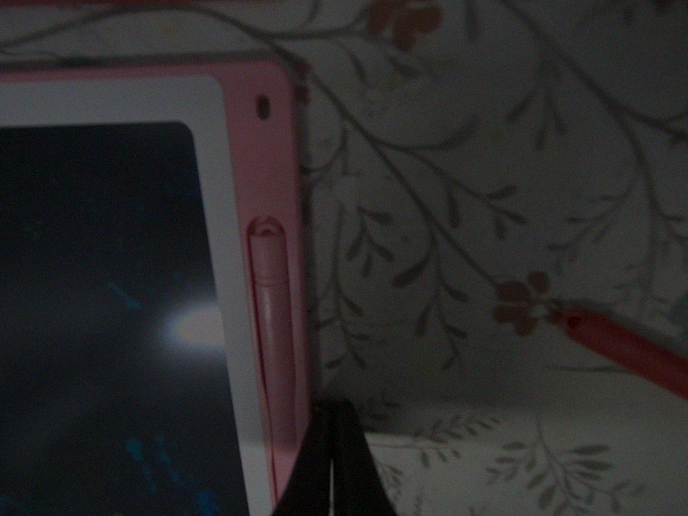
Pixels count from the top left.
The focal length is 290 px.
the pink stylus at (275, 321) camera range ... 3.2 inches
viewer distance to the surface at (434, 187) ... 2.8 inches
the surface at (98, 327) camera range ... 3.3 inches
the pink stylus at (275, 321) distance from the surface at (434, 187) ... 2.1 inches
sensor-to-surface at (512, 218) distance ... 2.9 inches
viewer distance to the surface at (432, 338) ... 3.4 inches
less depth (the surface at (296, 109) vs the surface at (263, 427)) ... the surface at (296, 109)
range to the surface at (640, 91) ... 2.5 inches
